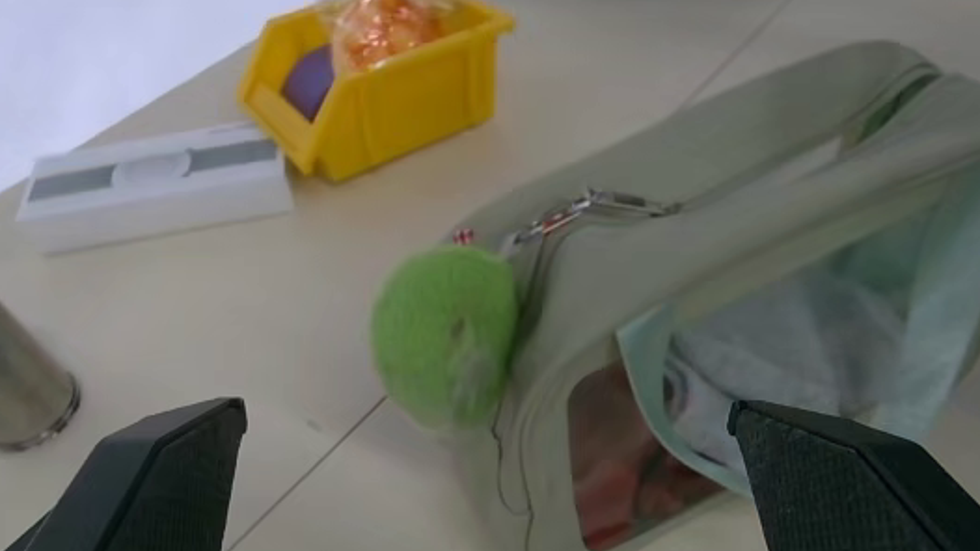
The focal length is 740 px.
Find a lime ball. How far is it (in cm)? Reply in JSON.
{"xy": [449, 337], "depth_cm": 21.9}
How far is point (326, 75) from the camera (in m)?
0.51
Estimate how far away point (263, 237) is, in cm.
49.8
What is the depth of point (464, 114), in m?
0.54
